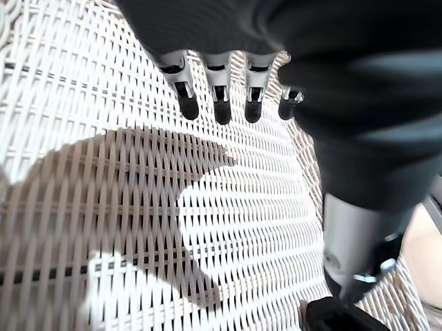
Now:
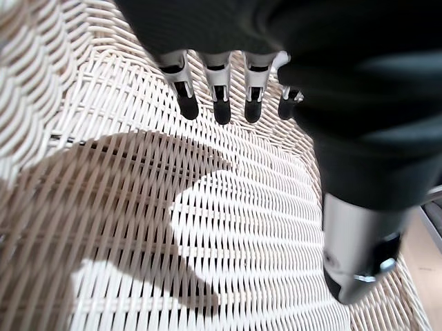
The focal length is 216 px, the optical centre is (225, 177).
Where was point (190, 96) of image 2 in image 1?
on the gripper
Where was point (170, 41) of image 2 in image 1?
on the gripper
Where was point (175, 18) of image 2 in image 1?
on the gripper
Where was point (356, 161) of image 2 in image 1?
on the gripper
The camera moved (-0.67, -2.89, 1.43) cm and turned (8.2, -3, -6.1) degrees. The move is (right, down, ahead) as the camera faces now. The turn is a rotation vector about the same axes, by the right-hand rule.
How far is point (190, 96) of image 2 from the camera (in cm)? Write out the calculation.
Match in image 1: it moves with the camera, so can't triangulate
Estimated depth ≈ 13.4 cm
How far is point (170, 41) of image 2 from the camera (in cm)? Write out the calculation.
Match in image 1: it moves with the camera, so can't triangulate
Estimated depth ≈ 7.2 cm
